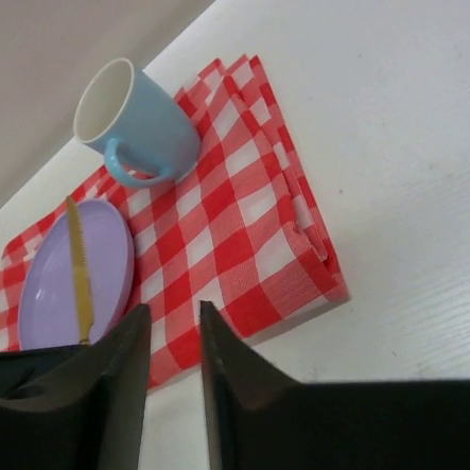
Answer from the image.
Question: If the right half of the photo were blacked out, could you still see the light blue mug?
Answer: Yes

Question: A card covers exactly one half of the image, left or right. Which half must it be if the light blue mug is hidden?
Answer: Left

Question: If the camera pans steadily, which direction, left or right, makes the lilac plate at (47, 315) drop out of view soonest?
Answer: Right

